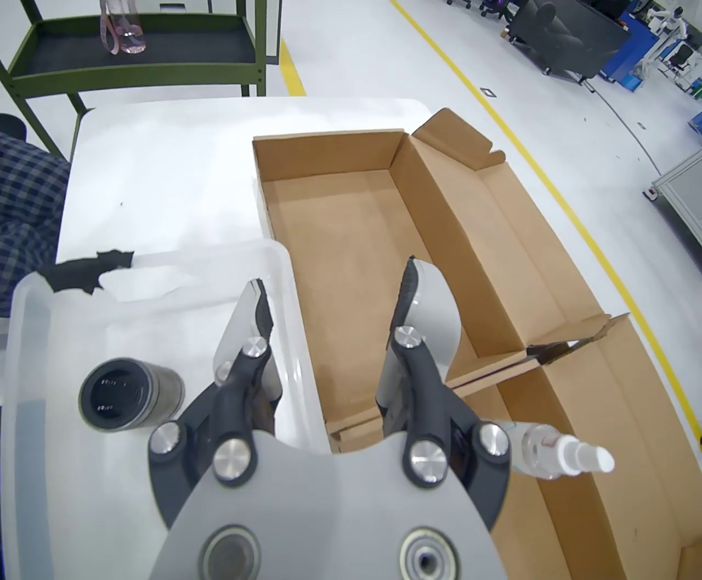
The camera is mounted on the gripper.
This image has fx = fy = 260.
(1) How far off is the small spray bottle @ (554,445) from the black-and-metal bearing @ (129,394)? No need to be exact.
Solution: 31 cm
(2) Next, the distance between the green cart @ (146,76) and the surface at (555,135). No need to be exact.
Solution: 264 cm
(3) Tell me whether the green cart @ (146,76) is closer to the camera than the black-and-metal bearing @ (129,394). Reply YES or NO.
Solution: NO
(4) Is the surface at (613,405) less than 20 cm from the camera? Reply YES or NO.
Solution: NO
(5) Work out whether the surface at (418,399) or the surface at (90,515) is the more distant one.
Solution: the surface at (90,515)
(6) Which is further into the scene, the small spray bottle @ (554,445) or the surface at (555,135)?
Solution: the surface at (555,135)
